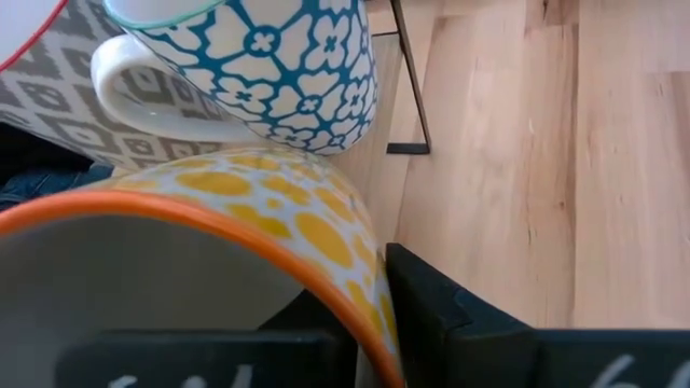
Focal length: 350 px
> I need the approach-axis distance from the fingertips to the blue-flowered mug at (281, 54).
3.1 centimetres
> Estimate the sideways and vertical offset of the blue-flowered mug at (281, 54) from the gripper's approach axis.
left 3.1 centimetres, then up 5.9 centimetres
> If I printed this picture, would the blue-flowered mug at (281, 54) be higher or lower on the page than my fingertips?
higher
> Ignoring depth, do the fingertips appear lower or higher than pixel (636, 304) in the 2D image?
higher
